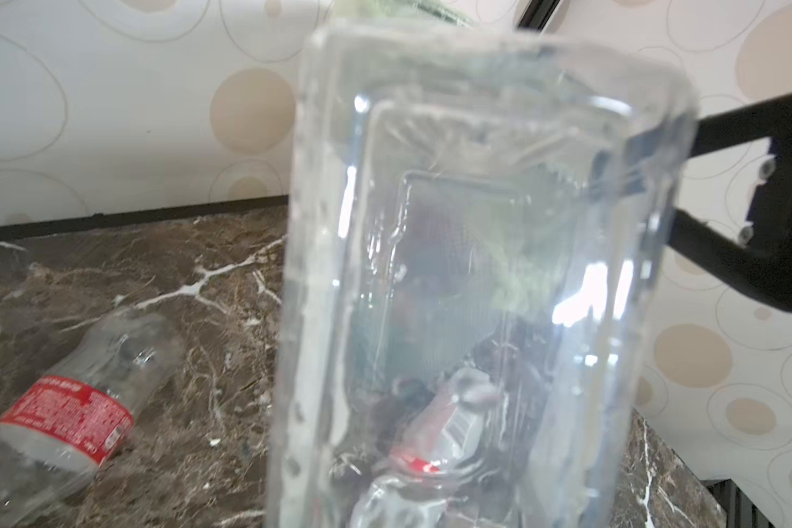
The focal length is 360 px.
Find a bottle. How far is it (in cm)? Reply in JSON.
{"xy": [44, 449], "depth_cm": 21.0}
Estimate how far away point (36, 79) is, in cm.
29.4
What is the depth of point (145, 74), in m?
0.338
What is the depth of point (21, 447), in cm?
21.0
